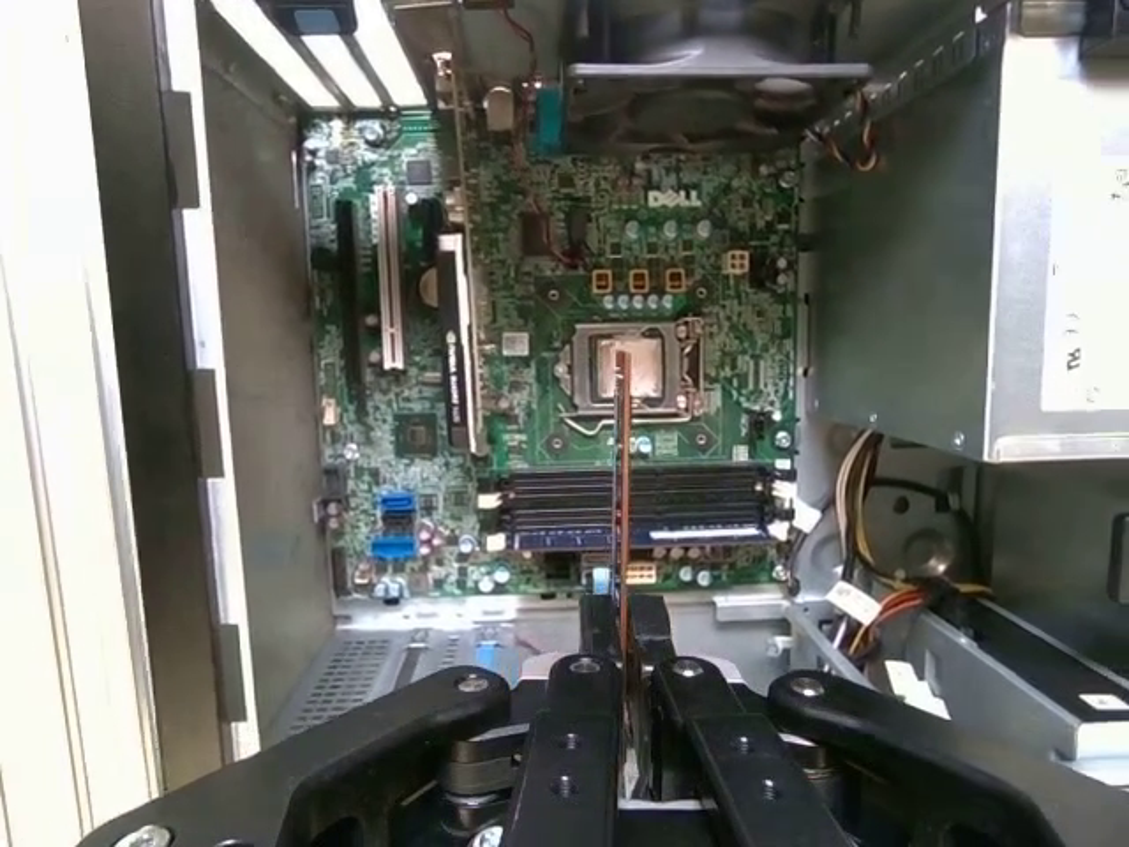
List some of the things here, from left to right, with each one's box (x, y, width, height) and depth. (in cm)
- green computer motherboard: [303, 115, 496, 485]; 35.2 cm
- black cooling fan: [564, 0, 307, 154]; 20.5 cm

